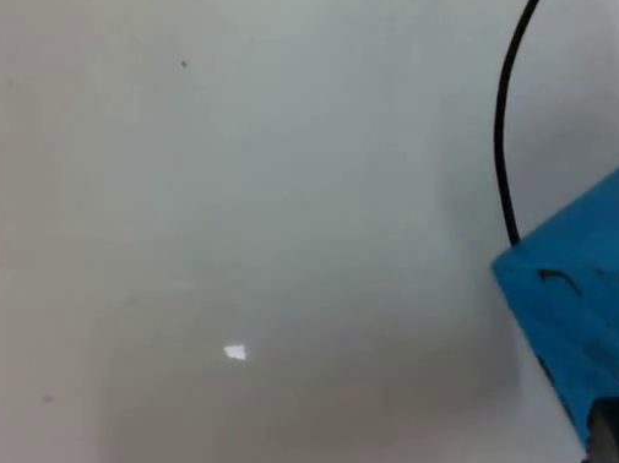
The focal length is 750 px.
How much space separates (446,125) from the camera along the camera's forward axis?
15.5 cm

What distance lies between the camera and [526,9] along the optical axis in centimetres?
16.2

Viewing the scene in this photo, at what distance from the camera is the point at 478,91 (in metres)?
0.157

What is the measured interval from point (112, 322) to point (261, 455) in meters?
0.037

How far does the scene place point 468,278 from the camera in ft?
0.514

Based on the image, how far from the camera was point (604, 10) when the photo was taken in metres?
0.170

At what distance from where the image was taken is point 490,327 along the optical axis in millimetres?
158

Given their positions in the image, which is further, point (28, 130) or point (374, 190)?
point (374, 190)

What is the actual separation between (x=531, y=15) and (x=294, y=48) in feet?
0.185

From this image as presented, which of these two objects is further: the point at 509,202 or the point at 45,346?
the point at 509,202

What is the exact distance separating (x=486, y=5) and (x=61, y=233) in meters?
0.097

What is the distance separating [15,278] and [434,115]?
85 mm

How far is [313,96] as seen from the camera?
0.142 m

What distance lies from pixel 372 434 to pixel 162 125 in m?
0.071

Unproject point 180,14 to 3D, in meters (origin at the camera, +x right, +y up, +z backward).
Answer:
(-0.022, 0.038, -0.134)

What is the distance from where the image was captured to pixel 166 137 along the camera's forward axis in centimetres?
13.1

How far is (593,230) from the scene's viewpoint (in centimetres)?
14.0

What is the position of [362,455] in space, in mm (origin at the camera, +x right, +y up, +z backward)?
(10, -44, -146)

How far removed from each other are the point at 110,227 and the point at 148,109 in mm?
21

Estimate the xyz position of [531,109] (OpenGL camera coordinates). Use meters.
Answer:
(0.048, 0.026, -0.161)

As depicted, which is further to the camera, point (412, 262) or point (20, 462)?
point (412, 262)
